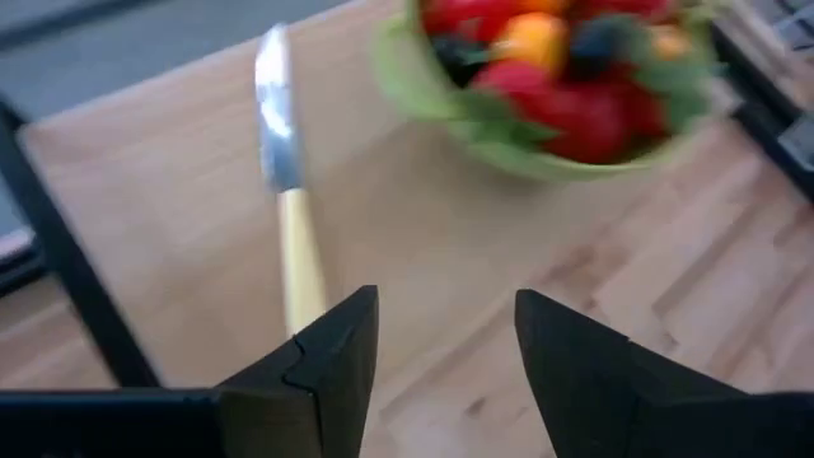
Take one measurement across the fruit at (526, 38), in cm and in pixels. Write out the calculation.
True span: about 2.6 cm
Edge pixels: (504, 31), (564, 50)
Span in pixels = sqrt((564 - 504)^2 + (50 - 31)^2) = 63 px
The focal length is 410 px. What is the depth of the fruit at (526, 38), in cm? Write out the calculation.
Depth = focal length * true span / span in pixels = 410 * 2.6 / 63 = 16.9 cm
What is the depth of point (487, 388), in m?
0.35
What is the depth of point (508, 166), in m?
0.17
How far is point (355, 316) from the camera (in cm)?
8.7
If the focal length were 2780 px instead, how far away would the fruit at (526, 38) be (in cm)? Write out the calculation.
Depth = focal length * true span / span in pixels = 2780 * 2.6 / 63 = 114.7 cm
